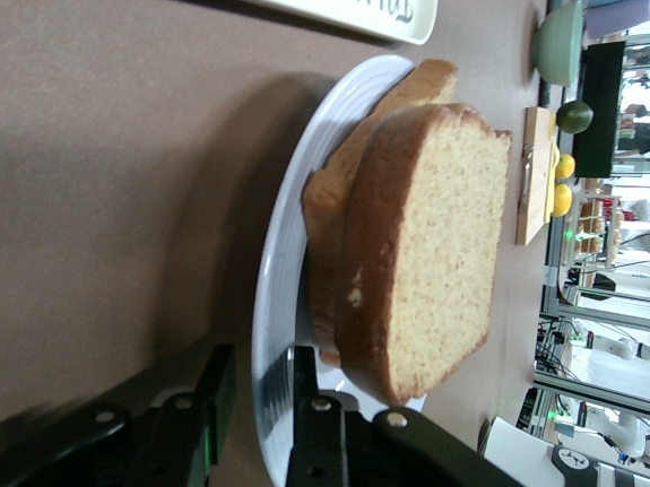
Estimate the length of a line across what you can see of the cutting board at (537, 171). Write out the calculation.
Real size ≈ 23.9 cm
Endpoints: (533, 237), (542, 108)
Size in pixels = sqrt((542 - 533)^2 + (237 - 108)^2) = 129 px
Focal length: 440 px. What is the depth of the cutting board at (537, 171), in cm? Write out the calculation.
Depth = focal length * real size / size in pixels = 440 * 23.9 / 129 = 81.5 cm
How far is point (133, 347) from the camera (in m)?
0.138
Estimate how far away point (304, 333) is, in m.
0.179
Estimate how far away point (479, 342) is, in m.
0.207
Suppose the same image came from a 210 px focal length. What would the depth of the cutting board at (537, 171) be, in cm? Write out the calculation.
Depth = focal length * real size / size in pixels = 210 * 23.9 / 129 = 38.9 cm
